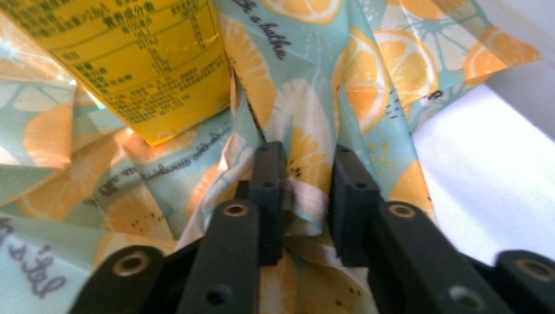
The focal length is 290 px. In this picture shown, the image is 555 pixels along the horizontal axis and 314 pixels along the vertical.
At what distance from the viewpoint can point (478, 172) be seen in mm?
116

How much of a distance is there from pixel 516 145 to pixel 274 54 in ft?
0.366

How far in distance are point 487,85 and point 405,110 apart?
0.056m

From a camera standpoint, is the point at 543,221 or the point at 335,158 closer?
the point at 335,158

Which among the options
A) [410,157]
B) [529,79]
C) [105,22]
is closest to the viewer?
[105,22]

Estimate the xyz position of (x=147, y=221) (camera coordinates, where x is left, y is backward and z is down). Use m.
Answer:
(0.046, -0.100, 0.023)

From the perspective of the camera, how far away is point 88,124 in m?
0.112

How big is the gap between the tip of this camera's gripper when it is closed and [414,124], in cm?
5.1

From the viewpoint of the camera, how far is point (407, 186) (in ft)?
0.315

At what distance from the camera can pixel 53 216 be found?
89 mm

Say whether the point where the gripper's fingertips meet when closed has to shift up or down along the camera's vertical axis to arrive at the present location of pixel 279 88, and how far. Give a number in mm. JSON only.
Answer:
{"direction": "up", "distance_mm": 27}

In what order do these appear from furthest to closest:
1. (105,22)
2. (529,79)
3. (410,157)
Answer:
(529,79), (410,157), (105,22)

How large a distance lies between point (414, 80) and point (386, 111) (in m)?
0.016

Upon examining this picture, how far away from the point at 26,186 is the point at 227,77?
0.253 feet

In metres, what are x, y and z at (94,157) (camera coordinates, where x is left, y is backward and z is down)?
(0.068, -0.106, 0.000)

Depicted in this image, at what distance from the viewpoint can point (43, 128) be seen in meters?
0.103

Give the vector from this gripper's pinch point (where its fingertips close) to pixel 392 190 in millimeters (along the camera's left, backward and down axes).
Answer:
(-30, 17, 5)

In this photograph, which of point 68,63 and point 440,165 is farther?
point 440,165

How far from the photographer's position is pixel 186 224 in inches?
3.99

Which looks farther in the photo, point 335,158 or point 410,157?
point 410,157

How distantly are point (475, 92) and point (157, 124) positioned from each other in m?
0.136

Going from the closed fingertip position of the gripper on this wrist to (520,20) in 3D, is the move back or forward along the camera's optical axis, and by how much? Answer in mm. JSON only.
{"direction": "forward", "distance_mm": 22}

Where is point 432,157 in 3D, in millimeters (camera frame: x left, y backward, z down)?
(-65, -118, 0)

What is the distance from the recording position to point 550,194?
0.372 ft

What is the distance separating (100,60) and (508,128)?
153 mm

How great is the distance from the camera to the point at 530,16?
13.4 centimetres

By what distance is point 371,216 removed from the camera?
6.5 cm
